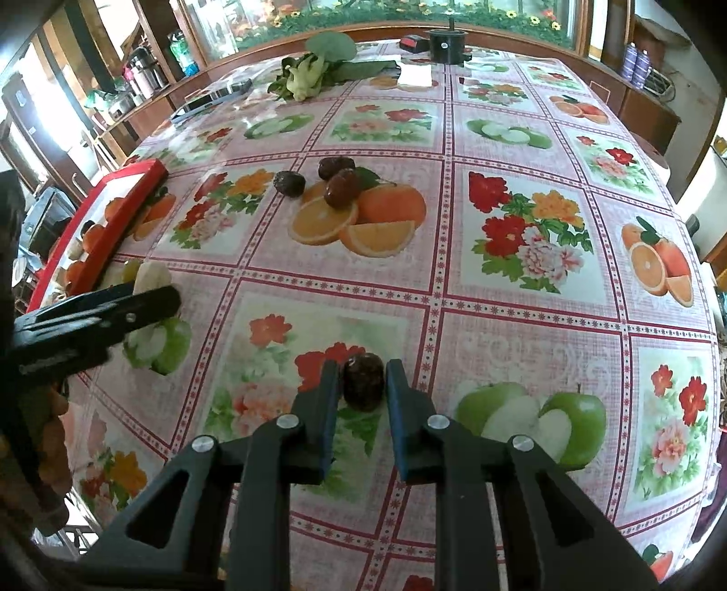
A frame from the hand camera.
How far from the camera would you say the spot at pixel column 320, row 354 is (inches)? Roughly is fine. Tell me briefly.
Maybe 5 inches.
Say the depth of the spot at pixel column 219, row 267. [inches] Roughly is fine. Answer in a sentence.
It's 7 inches away.
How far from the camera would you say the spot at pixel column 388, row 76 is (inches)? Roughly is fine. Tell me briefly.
Roughly 11 inches.
